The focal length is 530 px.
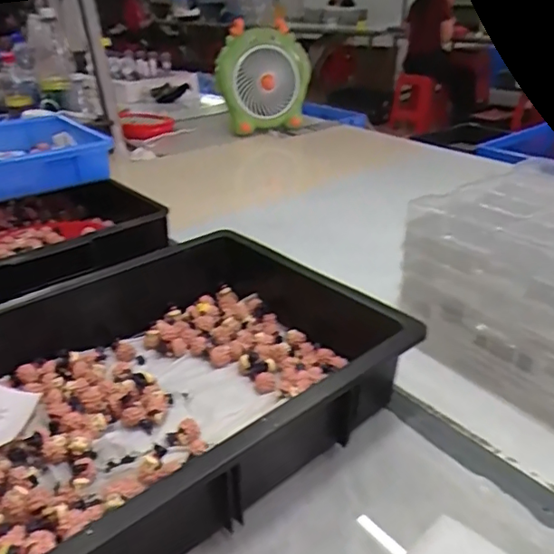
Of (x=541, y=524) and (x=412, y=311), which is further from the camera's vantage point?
(x=412, y=311)

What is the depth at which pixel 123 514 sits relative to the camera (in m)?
0.312

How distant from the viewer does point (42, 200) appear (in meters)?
0.861

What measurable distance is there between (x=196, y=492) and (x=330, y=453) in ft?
0.556

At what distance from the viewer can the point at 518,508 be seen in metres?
0.422

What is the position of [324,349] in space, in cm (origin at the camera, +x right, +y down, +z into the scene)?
(5.2, 7.9, 57.5)

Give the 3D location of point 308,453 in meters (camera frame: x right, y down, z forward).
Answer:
(0.027, 0.152, 0.453)

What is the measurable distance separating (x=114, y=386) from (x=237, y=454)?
21.6 centimetres

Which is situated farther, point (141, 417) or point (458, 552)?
point (141, 417)

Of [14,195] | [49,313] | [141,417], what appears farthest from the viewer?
[14,195]

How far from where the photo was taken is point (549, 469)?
462mm

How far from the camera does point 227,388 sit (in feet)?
1.788

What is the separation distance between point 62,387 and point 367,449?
30.4cm

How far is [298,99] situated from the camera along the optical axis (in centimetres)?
166.2

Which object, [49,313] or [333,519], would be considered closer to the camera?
[333,519]

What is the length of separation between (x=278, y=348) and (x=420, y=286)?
0.174m

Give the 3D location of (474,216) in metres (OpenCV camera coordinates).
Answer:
(0.226, -0.069, 0.602)

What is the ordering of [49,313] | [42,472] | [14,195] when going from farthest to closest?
[14,195] > [49,313] > [42,472]

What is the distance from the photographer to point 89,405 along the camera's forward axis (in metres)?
0.505

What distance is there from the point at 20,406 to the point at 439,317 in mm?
432

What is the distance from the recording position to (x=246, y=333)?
613 millimetres

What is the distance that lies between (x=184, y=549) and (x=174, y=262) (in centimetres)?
34.7

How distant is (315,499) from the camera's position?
1.412 ft
